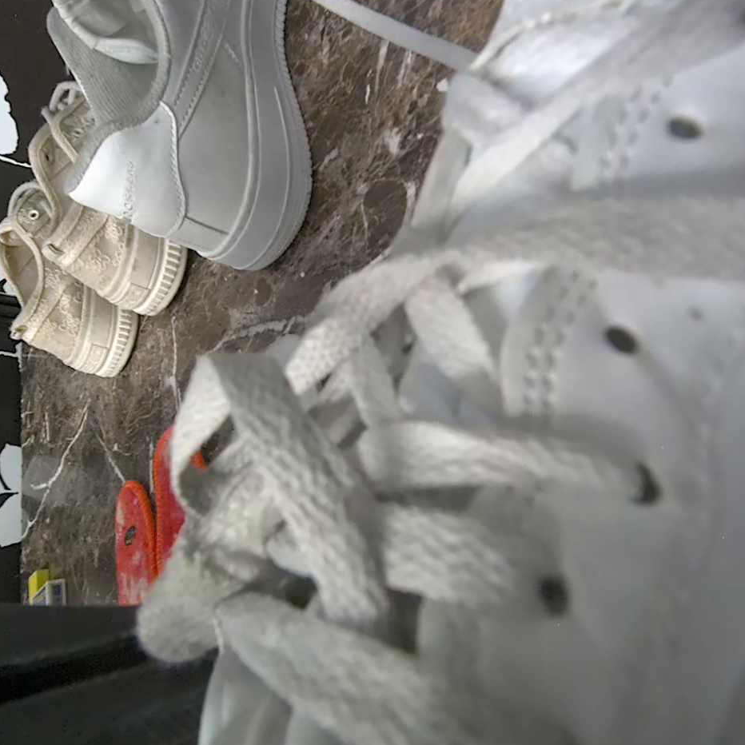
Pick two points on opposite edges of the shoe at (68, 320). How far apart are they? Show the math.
Physical span ≈ 13.8 cm
Opposite edges: (1, 270), (125, 364)
Span in pixels = √((125 - 1)² + (364 - 270)²) = 156 px
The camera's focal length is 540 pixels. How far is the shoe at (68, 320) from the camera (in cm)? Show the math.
Distance = focal length × physical span / span in pixels = 540 × 13.8 / 156 = 47.8 cm
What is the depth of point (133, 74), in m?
0.30
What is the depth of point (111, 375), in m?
0.48
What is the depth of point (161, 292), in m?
0.40
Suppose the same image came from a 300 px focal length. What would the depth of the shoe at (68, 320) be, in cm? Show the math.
Distance = focal length × physical span / span in pixels = 300 × 13.8 / 156 = 26.5 cm
